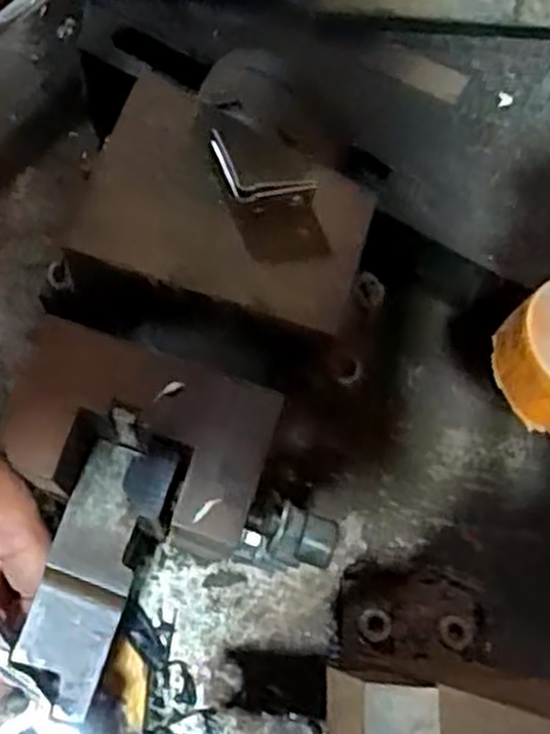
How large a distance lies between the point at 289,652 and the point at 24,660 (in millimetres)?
120

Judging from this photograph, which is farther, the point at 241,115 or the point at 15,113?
the point at 15,113

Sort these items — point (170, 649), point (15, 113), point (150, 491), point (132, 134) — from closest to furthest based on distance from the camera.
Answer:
point (150, 491) < point (132, 134) < point (170, 649) < point (15, 113)

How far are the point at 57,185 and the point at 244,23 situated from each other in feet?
0.40

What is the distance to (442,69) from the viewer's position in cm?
38.2

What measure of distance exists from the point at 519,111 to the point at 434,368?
0.410 ft

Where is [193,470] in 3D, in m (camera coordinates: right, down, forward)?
(-0.025, 0.029, 0.241)

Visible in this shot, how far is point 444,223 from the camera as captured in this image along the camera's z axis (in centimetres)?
36.2

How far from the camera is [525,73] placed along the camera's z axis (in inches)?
15.17

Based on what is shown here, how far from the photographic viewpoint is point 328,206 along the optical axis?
304 millimetres

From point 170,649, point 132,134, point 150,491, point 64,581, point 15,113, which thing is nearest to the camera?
point 150,491

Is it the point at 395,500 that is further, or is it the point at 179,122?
the point at 395,500

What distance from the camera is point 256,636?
352mm

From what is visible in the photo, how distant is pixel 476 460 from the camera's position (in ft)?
1.28

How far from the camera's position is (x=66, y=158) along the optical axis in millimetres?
399

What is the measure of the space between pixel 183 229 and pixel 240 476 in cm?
10.1

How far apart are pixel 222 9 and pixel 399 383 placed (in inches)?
7.78

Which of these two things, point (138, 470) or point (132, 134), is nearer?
point (138, 470)

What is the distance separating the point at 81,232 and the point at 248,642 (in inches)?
7.25

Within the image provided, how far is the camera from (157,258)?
291 mm

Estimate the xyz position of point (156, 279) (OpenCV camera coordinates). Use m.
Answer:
(-0.044, -0.032, 0.288)

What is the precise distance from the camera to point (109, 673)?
33.6 cm

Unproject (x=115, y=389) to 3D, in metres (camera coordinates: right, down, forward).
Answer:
(-0.049, 0.006, 0.242)
